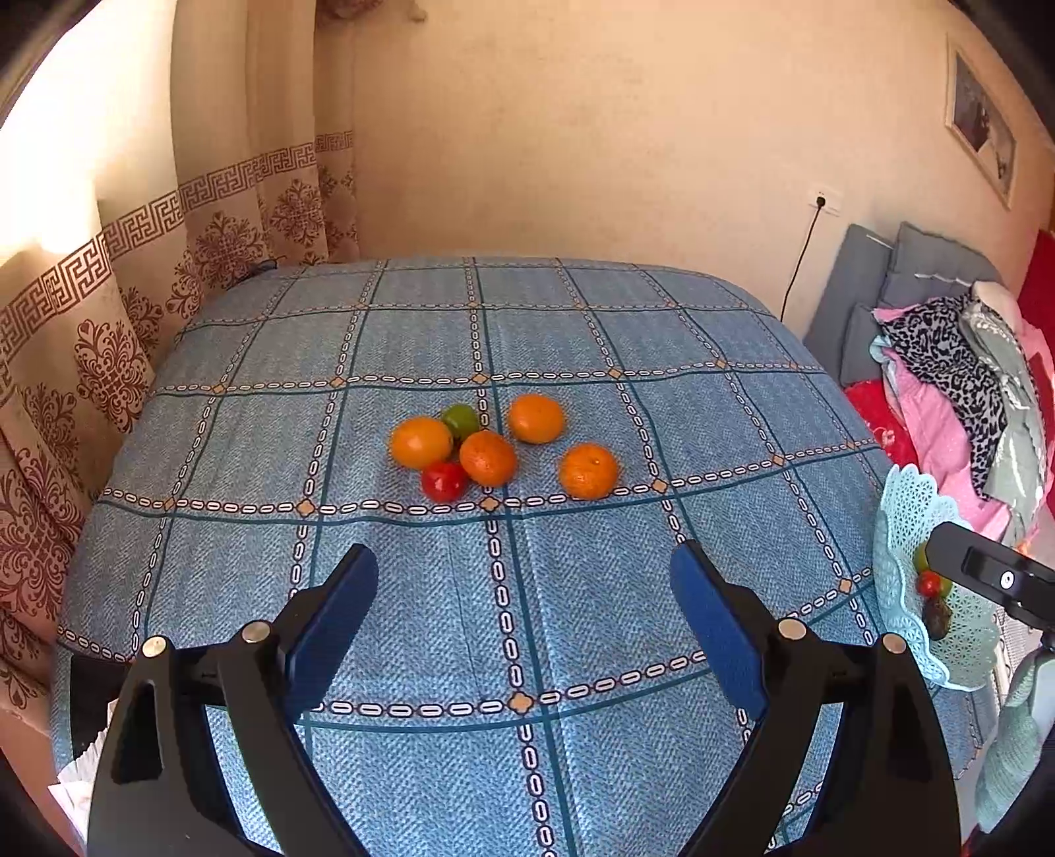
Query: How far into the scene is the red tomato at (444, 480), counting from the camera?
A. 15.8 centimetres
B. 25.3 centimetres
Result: B.
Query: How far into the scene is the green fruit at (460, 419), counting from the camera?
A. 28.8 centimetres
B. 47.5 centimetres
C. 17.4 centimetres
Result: A.
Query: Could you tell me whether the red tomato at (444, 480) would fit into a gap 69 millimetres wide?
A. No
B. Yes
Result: B.
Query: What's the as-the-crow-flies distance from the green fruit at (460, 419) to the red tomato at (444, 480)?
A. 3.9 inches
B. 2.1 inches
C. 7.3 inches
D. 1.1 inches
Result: B.
